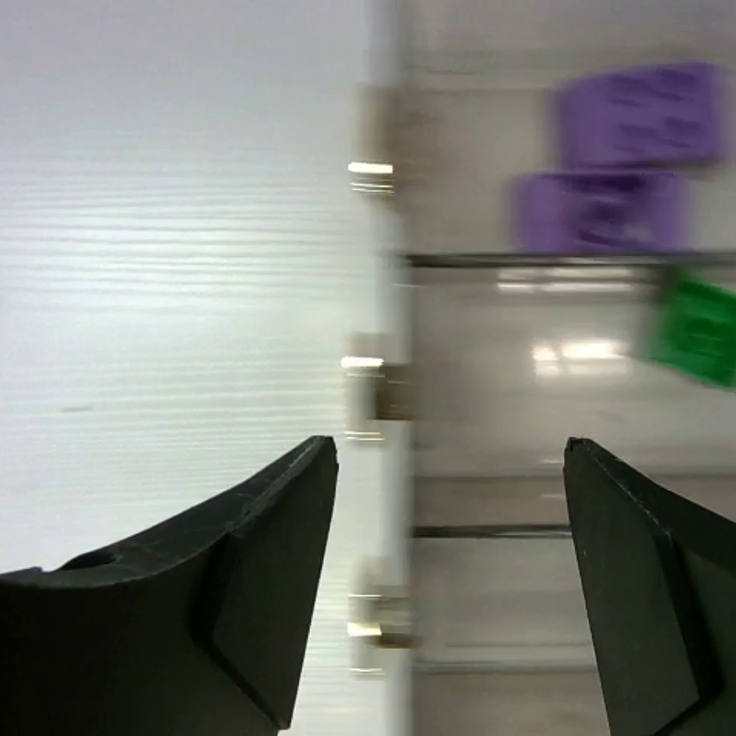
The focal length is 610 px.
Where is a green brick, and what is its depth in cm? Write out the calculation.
Location: (709, 328)
Opposite edges: (690, 374), (722, 289)
Size in the image = √((722 - 690)² + (374 - 289)²) = 91 px
Physical size ≈ 3.1 cm
Distance = focal length × physical size / size in the image = 610 × 3.1 / 91 = 20.8 cm
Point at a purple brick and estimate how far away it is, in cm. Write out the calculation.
Location: (647, 114)
Opposite edges: (558, 119), (725, 111)
Size in the image = √((725 - 558)² + (119 - 111)²) = 167 px
Physical size ≈ 5.7 cm
Distance = focal length × physical size / size in the image = 610 × 5.7 / 167 = 20.8 cm
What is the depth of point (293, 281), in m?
0.231
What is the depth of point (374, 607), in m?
0.200
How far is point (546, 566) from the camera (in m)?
0.238
